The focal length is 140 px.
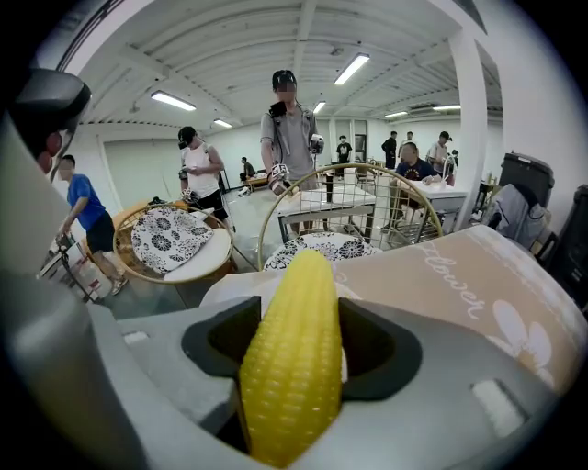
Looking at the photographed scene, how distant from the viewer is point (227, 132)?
4.23 meters

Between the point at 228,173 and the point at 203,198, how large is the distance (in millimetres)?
4472

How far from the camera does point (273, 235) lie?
2.18m

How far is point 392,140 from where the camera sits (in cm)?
313.8

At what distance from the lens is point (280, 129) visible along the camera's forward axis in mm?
978

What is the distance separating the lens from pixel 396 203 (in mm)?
1335

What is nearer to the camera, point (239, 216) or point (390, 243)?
point (390, 243)

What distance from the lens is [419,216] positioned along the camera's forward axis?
2.02 m

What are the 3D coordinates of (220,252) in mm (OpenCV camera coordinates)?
(-350, 103, 578)

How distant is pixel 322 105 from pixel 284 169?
400.8 cm

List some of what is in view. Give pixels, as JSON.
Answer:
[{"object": "yellow cob", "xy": [292, 367]}]

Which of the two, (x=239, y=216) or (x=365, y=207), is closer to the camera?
(x=365, y=207)

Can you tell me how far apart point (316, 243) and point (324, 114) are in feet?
19.17

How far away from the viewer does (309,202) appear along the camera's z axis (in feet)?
3.04

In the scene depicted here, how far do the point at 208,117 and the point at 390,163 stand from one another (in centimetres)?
569.0

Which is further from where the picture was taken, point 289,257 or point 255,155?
point 255,155

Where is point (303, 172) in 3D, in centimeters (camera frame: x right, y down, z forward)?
(5.3, -51.6, 116.3)

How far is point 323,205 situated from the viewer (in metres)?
0.88
